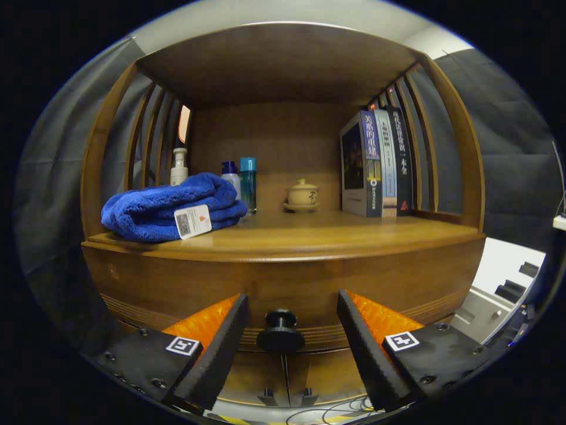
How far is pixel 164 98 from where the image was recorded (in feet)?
1.070

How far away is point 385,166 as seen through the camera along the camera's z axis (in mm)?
339

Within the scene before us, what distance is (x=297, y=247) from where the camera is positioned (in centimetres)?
16.7

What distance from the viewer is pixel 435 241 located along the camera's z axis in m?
0.160

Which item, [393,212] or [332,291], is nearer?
[332,291]

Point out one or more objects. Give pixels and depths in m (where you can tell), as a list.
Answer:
- white pump bottle [179, 167]: 0.430 m
- countertop [322, 233]
- folded blue towel [171, 208]: 0.192 m
- black round knob [280, 334]
- saucer [302, 209]: 0.463 m

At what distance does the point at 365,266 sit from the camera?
154mm

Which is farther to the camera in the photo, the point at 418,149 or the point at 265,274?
the point at 418,149

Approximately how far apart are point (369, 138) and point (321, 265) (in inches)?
12.75

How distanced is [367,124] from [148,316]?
521 mm

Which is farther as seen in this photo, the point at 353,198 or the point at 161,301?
the point at 353,198

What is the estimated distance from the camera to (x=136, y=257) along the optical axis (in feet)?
0.511

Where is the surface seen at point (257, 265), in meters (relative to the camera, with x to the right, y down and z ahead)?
(-0.021, 0.050, 0.153)

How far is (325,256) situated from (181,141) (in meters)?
0.539

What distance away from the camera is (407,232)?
200 millimetres

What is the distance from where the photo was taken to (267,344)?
0.111 m

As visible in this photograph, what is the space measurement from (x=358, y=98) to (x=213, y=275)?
631 mm

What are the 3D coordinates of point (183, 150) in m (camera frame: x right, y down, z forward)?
(-0.258, -0.183, 0.427)
